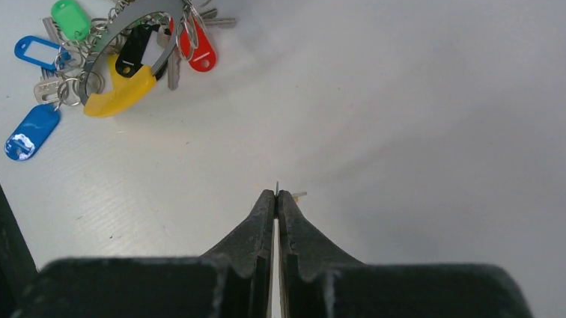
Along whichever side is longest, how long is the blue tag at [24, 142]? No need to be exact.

I'd guess 49 mm.

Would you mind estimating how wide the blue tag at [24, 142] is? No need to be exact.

Roughly 22 mm.

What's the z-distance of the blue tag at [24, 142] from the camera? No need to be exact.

Somewhere near 242 mm.

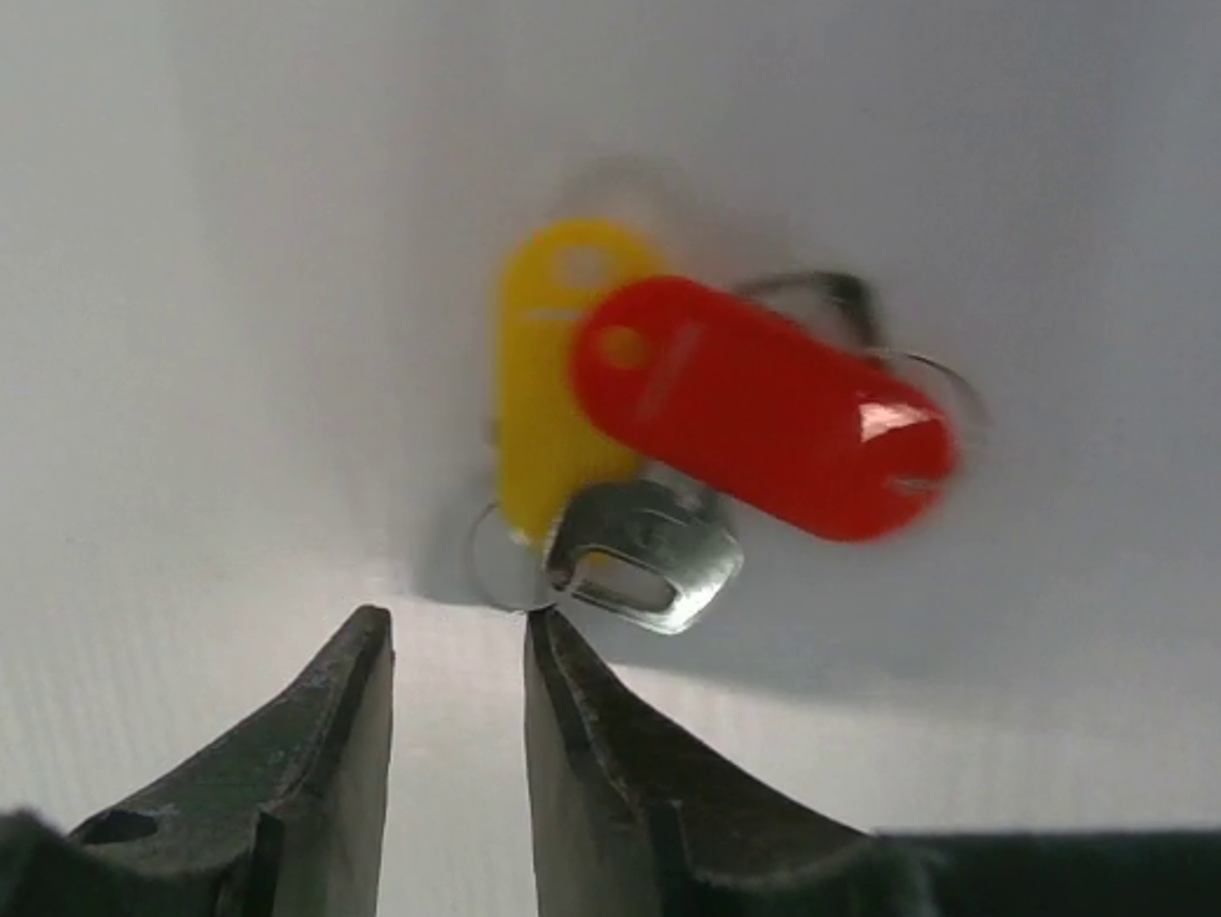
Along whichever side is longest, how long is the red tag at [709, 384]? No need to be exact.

I'd guess 48 mm.

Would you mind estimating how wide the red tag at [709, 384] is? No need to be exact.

Roughly 21 mm.

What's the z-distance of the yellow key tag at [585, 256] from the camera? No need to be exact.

Somewhere near 129 mm.

